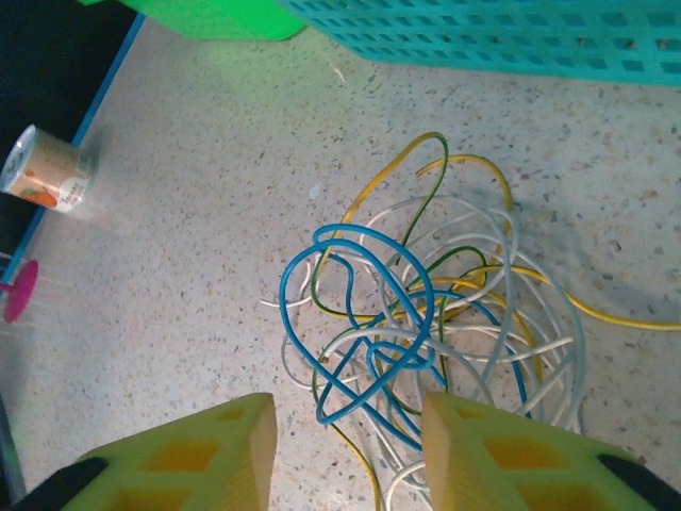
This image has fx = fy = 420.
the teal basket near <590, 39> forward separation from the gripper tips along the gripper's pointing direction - 7.4 centimetres
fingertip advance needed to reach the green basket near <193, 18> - 29.1 centimetres
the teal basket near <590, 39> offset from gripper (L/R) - right: 7.4 centimetres
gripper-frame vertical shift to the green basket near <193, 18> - up: 9.8 centimetres
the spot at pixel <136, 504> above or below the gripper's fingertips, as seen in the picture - below
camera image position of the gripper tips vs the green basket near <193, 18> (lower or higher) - lower
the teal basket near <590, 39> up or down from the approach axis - up
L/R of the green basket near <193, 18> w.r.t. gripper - left
